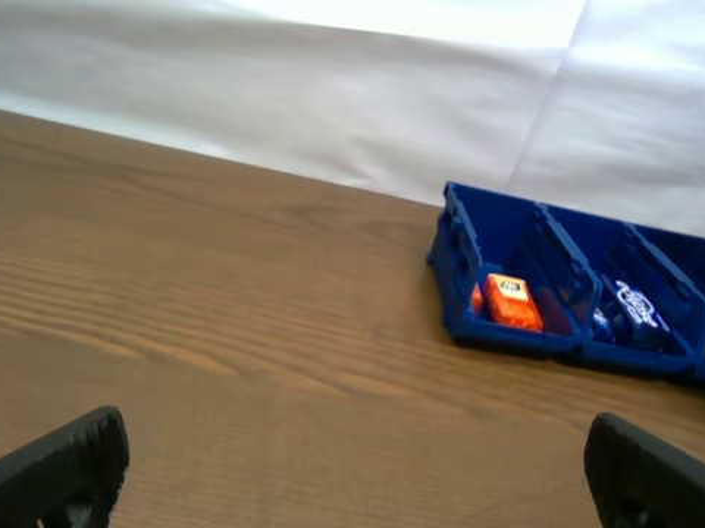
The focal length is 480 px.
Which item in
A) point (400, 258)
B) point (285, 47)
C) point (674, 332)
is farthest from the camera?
point (285, 47)

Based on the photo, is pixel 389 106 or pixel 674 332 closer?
pixel 674 332

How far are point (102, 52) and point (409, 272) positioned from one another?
0.436 metres

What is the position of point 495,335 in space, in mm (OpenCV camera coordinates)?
(112, 56, 375)

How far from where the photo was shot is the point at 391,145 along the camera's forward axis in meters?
0.580

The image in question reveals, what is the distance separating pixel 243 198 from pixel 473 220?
251mm

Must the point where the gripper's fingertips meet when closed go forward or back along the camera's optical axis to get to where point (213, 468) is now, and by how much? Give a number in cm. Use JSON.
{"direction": "forward", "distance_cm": 16.2}

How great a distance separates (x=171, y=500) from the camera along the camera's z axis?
0.239 m

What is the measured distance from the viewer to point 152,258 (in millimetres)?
401

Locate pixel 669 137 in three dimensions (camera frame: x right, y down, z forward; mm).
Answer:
(374, -150, 563)

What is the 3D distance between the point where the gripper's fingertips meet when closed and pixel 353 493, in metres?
0.192

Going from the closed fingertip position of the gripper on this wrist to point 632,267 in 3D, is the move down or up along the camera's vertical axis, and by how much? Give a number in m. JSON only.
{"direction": "up", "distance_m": 0.032}

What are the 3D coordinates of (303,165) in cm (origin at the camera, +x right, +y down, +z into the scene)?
(-6.2, -12.5, 60.0)

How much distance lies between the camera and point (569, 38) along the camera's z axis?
20.06 inches

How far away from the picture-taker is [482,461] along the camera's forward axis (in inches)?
11.89

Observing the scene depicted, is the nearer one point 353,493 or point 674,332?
point 353,493

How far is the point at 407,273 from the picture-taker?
1.559ft

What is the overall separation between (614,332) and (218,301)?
1.077ft

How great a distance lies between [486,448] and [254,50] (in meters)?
0.469

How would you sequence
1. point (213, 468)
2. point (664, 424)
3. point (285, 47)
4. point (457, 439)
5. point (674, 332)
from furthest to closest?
1. point (285, 47)
2. point (674, 332)
3. point (664, 424)
4. point (457, 439)
5. point (213, 468)

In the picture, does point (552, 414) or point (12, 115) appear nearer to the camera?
point (552, 414)

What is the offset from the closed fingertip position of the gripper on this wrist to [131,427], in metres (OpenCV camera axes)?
(-0.125, 0.057, 0.171)

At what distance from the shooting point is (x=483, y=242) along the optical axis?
50.7 cm

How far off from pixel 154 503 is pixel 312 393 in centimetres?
11.5

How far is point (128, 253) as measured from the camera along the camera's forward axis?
402mm

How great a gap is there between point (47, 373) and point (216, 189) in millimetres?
291

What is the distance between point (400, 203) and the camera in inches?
24.30
